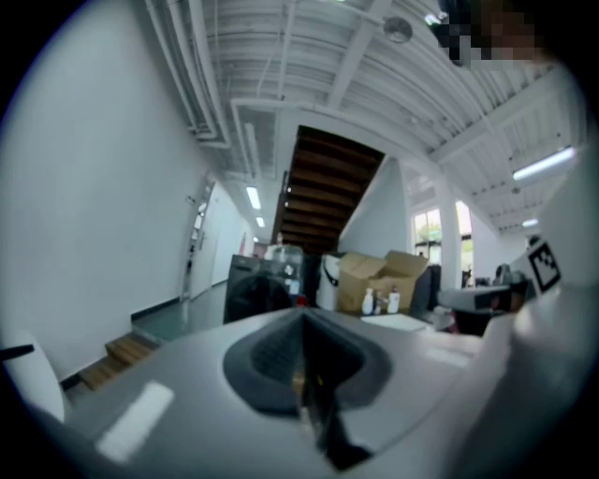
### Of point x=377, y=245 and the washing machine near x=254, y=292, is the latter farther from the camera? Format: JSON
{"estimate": false}

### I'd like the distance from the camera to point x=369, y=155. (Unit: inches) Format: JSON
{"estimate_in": 68.1}

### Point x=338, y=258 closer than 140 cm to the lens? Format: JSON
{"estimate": false}

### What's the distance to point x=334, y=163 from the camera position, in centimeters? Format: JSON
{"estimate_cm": 184.2}

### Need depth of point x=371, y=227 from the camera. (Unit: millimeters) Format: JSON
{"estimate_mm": 2075}

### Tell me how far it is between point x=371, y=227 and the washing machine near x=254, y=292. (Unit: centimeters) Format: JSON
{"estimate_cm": 189.6}

